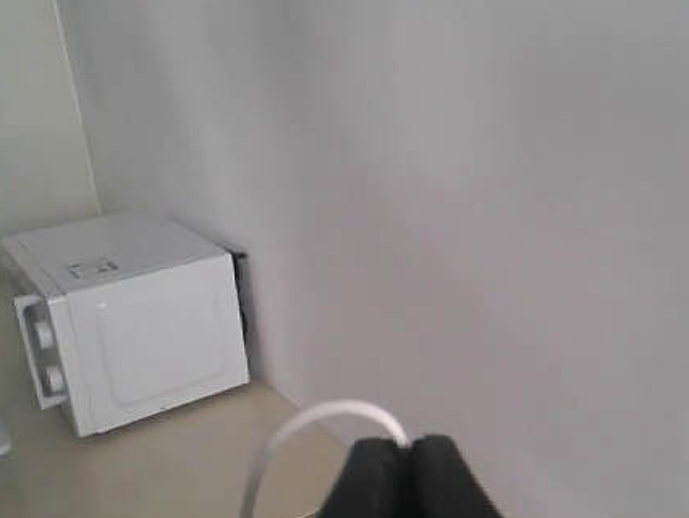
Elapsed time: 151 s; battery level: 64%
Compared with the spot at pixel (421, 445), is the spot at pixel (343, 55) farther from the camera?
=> yes
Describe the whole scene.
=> A white, box-shaped appliance with knobs on its front stands on a beige surface beside a plain, pale wall. At the bottom, dark blurry gripper tips and a thin white curved strand are visible. The rest of the view is mostly bare wall.
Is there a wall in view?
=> Yes, a plain pale wall is in view.
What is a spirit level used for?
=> A spirit level is used to check whether a surface is level or plumb.
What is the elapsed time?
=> The elapsed time is 151 seconds.
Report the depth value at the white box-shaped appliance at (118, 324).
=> 128.5 cm
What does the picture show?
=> A white microwave-like appliance sits on a beige surface against a plain pale wall, with dark gripper tips in the foreground.
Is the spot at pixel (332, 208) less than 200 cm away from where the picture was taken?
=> yes
